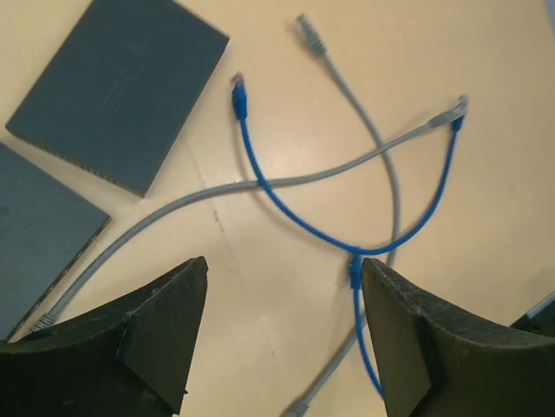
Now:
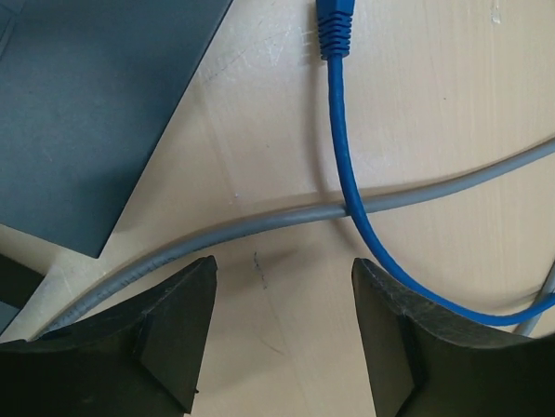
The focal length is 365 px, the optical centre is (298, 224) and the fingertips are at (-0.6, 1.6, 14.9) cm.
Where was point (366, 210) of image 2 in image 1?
[272, 188]
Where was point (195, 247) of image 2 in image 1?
[180, 204]
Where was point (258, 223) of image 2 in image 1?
[214, 191]
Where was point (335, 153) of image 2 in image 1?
[250, 160]
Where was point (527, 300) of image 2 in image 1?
[388, 239]
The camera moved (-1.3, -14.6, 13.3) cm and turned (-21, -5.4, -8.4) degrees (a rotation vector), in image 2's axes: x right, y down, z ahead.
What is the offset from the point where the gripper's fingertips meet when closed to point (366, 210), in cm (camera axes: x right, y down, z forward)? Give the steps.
Same point in image 1: (272, 188)
Lens distortion: small
Corrected for the turn = (272, 188) rotated by (21, 5.4, 8.4) degrees = (323, 40)
Parallax in y = 40 - 210 = -170 px
Pixels from centre = 40 - 224 = -184 px
Depth = (focal length * move down - pixels from centre * move ahead) / parallax = (365 * (-14.6) - (-184) * 13.3) / (-170) = (-5329 - (-2447.2)) / (-170) = -2881.8 / (-170) = 17.0 cm
Right of the camera = (x - centre x) * depth / focal length = (366 - 298) * 17.0 / 365 = 3.2 cm
Down from the camera = (y - centre y) * depth / focal length = (210 - 224) * 17.0 / 365 = -0.7 cm
Offset = (right, down, depth) - fingertips = (3.2, -0.7, 17.0) - (-0.6, 1.6, 14.9) = (3.8, -2.3, 2.1) cm
Would closing now pinch that exact spot? no
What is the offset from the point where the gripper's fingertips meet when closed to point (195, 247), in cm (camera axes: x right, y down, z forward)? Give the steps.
Same point in image 1: (180, 204)
Lens distortion: small
Corrected for the turn = (180, 204) rotated by (21, 5.4, 8.4) degrees = (222, 47)
Parallax in y = 47 - 247 = -200 px
Pixels from centre = 47 - 224 = -177 px
Depth = (focal length * move down - pixels from centre * move ahead) / parallax = (365 * (-14.6) - (-177) * 13.3) / (-200) = (-5329 - (-2354.1)) / (-200) = -2974.9 / (-200) = 14.9 cm
Right of the camera = (x - centre x) * depth / focal length = (195 - 298) * 14.9 / 365 = -4.2 cm
Down from the camera = (y - centre y) * depth / focal length = (247 - 224) * 14.9 / 365 = 0.9 cm
Offset = (right, down, depth) - fingertips = (-4.2, 0.9, 14.9) - (-0.6, 1.6, 14.9) = (-3.6, -0.7, 0.0) cm
Would closing now pinch that exact spot? maybe
